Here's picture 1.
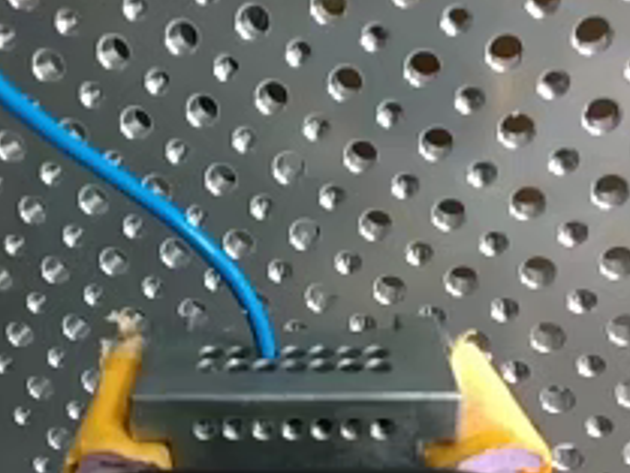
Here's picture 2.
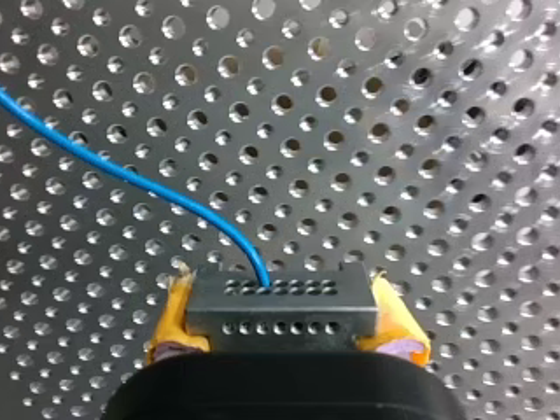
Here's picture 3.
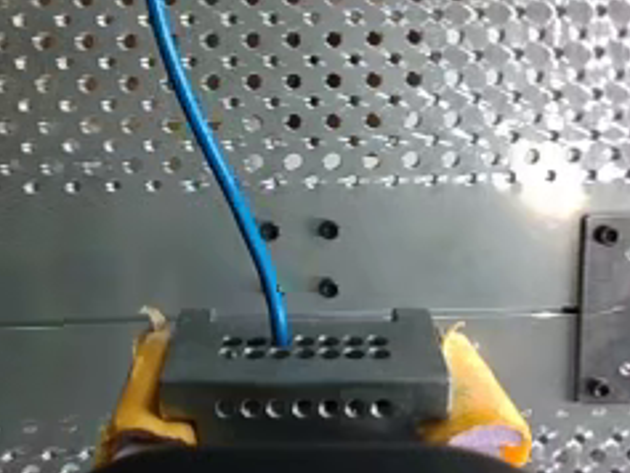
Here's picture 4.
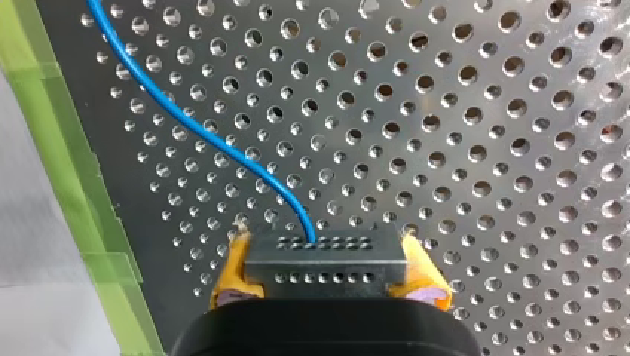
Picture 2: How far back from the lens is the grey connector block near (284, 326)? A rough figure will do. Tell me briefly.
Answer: It's roughly 12cm from the lens.
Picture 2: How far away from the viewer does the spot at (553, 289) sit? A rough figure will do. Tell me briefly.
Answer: About 26cm from the camera.
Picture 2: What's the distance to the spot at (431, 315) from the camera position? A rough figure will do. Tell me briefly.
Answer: Somewhere near 27cm.
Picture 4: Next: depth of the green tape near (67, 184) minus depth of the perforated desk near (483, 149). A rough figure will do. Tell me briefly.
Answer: 6cm farther.
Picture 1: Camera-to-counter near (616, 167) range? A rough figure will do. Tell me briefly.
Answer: It's about 23cm away.
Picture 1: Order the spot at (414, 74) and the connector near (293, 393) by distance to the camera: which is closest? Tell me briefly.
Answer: The connector near (293, 393) is closer.
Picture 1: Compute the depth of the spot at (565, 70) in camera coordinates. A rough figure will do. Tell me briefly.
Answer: Roughly 22cm.
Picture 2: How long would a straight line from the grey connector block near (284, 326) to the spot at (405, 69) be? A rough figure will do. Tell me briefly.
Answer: About 15cm, straight-line.
